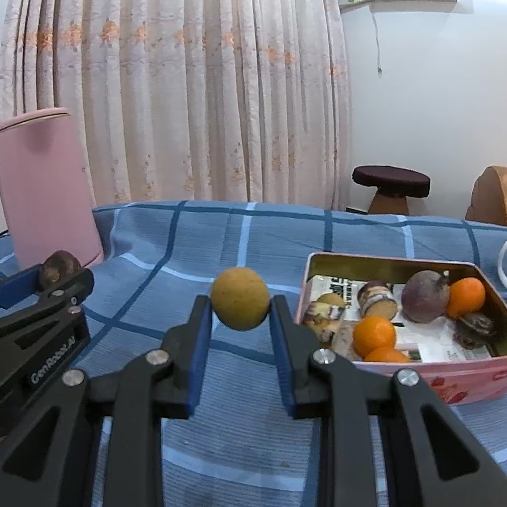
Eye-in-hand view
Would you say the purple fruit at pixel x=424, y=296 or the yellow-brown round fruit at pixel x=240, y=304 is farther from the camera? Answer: The purple fruit
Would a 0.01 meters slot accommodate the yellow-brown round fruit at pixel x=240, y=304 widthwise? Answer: No
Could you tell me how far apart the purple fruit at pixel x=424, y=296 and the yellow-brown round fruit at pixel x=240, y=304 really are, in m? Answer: 0.197 meters
